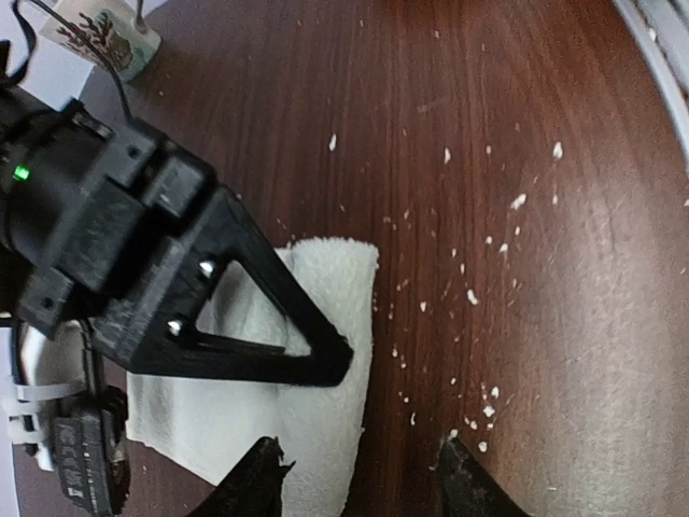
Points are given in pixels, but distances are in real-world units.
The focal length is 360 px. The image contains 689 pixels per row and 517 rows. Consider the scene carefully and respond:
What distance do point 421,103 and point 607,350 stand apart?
0.484 feet

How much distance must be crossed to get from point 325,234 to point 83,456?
0.479 feet

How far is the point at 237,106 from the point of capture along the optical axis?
23.6 cm

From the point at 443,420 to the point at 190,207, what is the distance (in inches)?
4.82

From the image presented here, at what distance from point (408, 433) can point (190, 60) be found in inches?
14.30

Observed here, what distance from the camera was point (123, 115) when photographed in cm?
32.7

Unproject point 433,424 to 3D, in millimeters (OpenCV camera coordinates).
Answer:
(33, 64, 138)

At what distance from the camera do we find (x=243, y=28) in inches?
10.53

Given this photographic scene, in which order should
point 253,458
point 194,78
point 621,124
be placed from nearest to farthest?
1. point 253,458
2. point 621,124
3. point 194,78

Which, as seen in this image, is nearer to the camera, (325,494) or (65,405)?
(65,405)

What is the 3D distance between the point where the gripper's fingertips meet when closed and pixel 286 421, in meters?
0.05

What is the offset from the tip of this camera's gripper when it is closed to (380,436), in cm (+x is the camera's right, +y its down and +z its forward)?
(1.1, 1.9, 5.2)

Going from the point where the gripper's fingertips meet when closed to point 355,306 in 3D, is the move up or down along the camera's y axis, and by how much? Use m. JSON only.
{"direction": "up", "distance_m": 0.039}

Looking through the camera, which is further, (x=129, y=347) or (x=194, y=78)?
(x=194, y=78)

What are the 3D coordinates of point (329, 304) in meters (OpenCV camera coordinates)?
(-0.009, 0.013, 0.138)

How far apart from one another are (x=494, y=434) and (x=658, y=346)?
0.252ft

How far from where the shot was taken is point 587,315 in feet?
0.40

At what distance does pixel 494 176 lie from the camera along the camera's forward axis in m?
0.15

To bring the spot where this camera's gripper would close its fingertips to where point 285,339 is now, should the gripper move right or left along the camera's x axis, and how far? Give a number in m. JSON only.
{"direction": "left", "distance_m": 0.028}

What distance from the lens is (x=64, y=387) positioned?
0.10 m

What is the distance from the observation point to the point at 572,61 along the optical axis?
5.74 inches

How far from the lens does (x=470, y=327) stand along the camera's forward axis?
0.14 meters

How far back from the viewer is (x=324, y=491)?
129 millimetres

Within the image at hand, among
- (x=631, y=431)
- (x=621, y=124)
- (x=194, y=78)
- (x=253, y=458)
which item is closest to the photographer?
(x=253, y=458)

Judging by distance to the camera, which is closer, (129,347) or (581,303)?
(129,347)

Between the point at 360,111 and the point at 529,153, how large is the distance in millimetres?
95

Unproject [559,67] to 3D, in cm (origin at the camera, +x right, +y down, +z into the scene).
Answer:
(10.7, -10.5, 14.8)
